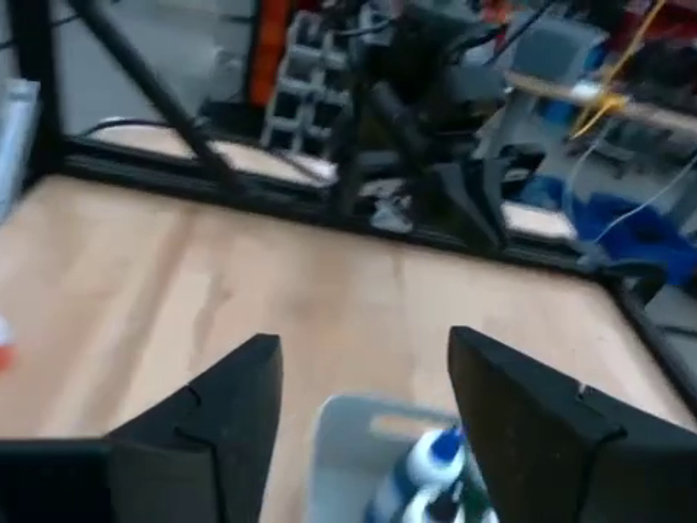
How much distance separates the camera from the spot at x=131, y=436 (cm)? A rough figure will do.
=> Approximately 6 cm.
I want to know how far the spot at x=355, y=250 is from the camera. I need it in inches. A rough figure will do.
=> Looks like 22 in.
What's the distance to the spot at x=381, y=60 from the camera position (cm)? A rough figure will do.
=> 44 cm.
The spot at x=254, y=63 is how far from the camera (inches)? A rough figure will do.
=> It's about 91 in away.
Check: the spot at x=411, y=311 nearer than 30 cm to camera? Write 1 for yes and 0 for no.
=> 0
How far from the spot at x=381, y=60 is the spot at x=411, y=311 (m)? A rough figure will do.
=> roughly 0.25 m
